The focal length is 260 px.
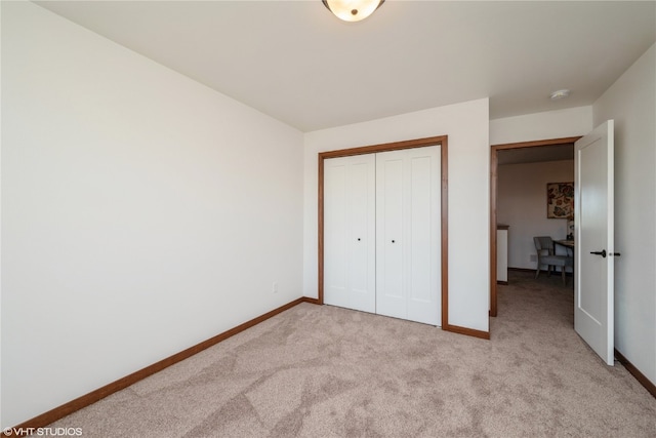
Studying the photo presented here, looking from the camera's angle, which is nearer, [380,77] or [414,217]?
[380,77]

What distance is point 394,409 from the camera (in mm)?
1646

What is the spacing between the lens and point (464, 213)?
2.73 m

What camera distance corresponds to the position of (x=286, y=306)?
340 centimetres

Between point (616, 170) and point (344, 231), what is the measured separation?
2.68m

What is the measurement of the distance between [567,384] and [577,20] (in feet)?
7.99

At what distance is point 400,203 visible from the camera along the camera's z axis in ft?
10.2

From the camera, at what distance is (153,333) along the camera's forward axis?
80.7 inches

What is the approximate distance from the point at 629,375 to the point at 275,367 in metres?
2.72

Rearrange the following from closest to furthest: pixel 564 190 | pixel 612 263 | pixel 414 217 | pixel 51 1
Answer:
pixel 51 1
pixel 612 263
pixel 414 217
pixel 564 190

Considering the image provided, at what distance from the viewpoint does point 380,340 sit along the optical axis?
258 cm

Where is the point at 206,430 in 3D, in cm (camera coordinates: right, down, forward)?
(-70, 122, 150)

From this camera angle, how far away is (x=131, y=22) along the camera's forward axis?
1634 mm

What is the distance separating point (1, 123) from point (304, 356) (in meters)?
2.46

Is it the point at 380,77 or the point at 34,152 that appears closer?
the point at 34,152

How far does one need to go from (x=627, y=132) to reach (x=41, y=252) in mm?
4285

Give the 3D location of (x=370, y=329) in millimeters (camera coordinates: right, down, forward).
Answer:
(461, 1199, 2814)

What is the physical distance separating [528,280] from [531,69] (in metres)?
4.21

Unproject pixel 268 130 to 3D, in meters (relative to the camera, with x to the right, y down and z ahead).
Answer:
(-0.72, -1.06, 3.12)

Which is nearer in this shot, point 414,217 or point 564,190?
point 414,217

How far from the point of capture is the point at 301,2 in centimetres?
147

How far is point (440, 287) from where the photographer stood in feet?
9.47

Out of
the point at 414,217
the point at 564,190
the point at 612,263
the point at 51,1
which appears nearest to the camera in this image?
the point at 51,1
